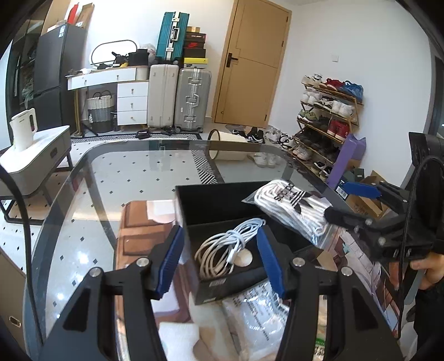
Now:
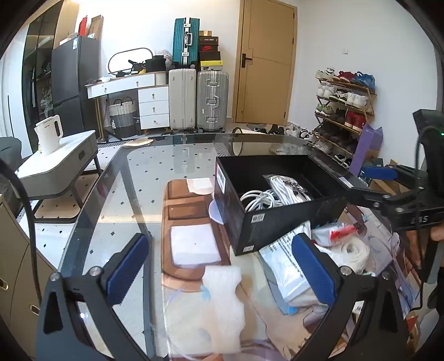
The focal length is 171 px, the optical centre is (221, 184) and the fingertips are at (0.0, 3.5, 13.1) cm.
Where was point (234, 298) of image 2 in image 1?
[191, 357]
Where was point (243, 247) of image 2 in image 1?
[203, 300]
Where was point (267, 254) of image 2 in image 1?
[231, 308]
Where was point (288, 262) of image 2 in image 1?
[254, 322]
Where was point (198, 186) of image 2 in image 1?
[159, 212]
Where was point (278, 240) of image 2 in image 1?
[244, 293]
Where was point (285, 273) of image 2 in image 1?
[249, 334]
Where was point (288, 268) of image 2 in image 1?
[253, 329]
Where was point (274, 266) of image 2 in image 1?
[237, 324]
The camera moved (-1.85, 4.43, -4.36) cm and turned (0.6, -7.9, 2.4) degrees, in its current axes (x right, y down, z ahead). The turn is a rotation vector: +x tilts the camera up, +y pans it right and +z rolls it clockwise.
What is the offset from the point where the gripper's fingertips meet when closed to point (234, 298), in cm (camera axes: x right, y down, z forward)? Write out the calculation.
In image 1: (191, 357)
Lens distortion: too large to triangulate
Estimated depth: about 12.9 cm
Right of the camera: about 1.2 cm
Down from the camera: about 10.2 cm
Offset = (right, down, depth) - fingertips = (1.2, 10.2, 12.9) - (0.0, 3.5, 13.1) = (1.2, 6.7, -0.2) cm
Between the fingers? no
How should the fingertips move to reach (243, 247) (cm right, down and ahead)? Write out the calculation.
In image 1: (203, 300)
Lens distortion: too large to triangulate
Estimated depth: about 18.2 cm
Right of the camera: about 2.5 cm
Down from the camera: about 7.1 cm
Offset = (right, down, depth) - fingertips = (2.5, 7.1, 18.2) - (0.0, 3.5, 13.1) = (2.5, 3.6, 5.1) cm
Between the fingers? no
